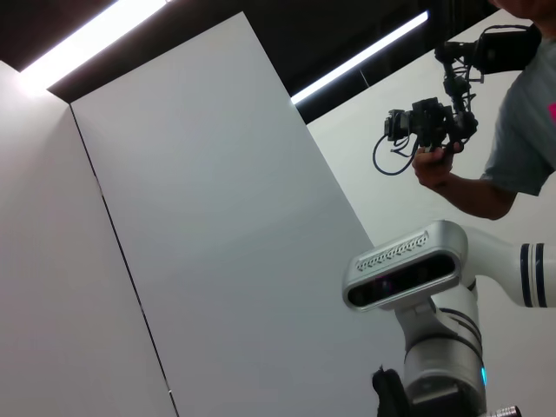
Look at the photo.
Estimate how far from the lens point (292, 69) is. Tell me briefly.
4371mm from the camera.
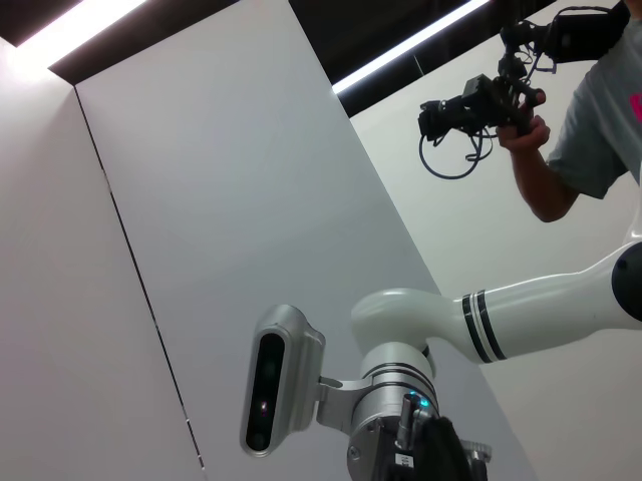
Estimate how far from the lens point (143, 329) is. Tell me briefly.
933mm from the camera.
